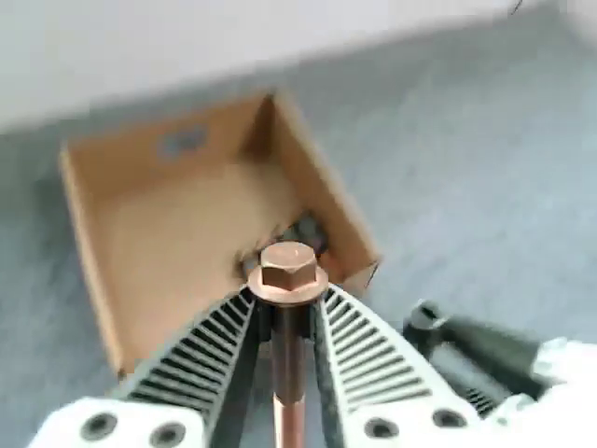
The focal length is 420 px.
A straight line from the surface at column 239, row 284 to the surface at column 287, row 175 would be 10.8 cm long.
The difference in camera distance, the surface at column 381, row 141 minus the surface at column 375, row 374, is 35.4 cm.
Measured from the camera, the surface at column 215, row 59 is 45.3 cm away.
Along the camera's viewing axis, the bolt @ column 292, row 269 is 10.9 cm out.
In camera coordinates, the surface at column 9, row 236 has a depth of 36.0 cm.
The bolt @ column 292, row 269 and the surface at column 250, row 240 sit about 25.2 cm from each other.
From where the picture was taken, the surface at column 287, row 175 is about 37.8 cm away.
